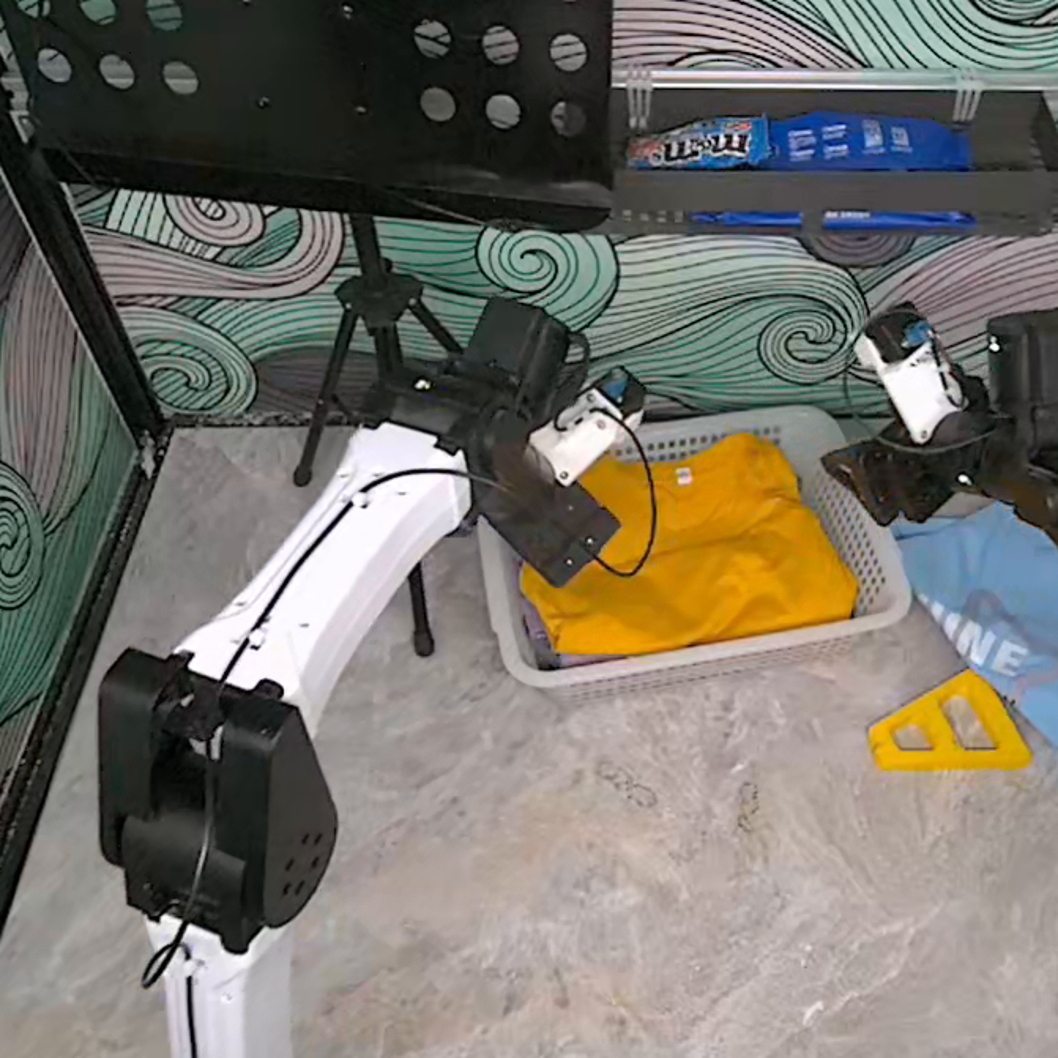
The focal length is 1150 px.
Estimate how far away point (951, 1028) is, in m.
0.83
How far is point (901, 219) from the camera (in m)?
0.91
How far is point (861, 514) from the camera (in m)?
1.04
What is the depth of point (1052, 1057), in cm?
82.6
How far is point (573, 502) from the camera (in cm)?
80.7
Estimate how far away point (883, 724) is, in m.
1.00
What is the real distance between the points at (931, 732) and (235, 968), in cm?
62.3
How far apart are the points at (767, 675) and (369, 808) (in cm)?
35.8
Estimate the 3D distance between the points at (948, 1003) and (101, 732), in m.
0.64
